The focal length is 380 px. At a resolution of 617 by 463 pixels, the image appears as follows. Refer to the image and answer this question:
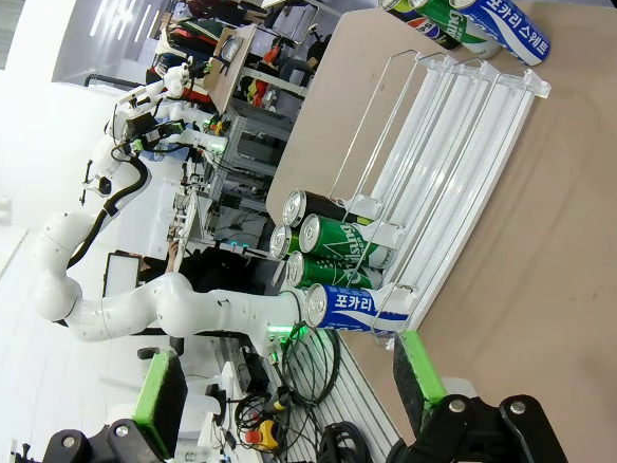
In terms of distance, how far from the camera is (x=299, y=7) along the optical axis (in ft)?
13.41

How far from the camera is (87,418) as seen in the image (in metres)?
2.33

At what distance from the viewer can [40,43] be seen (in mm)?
2875

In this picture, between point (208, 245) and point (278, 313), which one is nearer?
point (278, 313)

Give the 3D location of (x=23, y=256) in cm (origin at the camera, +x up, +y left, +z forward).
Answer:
(-23.7, 299.3, 324.8)

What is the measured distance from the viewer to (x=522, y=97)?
0.39 meters

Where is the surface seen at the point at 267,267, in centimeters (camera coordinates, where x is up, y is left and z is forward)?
(-31.5, 35.3, 330.6)

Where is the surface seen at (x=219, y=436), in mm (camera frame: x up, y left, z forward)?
(-737, 327, 1230)

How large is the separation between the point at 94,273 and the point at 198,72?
7.147ft

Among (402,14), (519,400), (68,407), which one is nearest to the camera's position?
(519,400)

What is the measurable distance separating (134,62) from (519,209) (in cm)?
774.8

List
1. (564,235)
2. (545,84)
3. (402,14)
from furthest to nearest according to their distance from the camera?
(402,14), (545,84), (564,235)

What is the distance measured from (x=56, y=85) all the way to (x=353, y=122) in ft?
12.51

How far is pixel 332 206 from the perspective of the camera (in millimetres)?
554

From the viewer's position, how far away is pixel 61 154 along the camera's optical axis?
135.50 inches

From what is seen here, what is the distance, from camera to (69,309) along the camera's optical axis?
2.675 feet

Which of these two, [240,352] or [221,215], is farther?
[221,215]

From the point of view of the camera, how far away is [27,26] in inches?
107.21

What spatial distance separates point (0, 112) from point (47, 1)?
123.8 centimetres

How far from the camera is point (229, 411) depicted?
1.20 metres

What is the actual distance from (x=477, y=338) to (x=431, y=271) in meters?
0.11

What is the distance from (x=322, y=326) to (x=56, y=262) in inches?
29.54

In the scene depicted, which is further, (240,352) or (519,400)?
(240,352)
